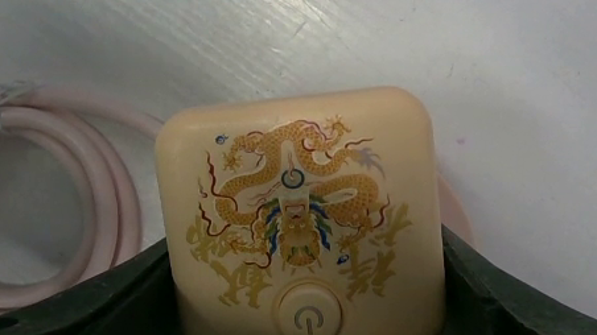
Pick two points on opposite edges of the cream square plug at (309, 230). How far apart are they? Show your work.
True size ≈ 5.5 cm
Edges: (169, 246), (439, 216)
Size in the image = sqrt((439 - 169)^2 + (246 - 216)^2) = 272 px
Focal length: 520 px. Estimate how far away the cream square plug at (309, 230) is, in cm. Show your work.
Depth = focal length * true size / size in the image = 520 * 5.5 / 272 = 10.5 cm
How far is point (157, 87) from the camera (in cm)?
19.3
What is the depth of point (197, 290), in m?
0.10
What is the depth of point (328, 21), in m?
0.19
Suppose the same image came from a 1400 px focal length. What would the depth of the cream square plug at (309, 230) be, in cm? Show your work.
Depth = focal length * true size / size in the image = 1400 * 5.5 / 272 = 28.3 cm
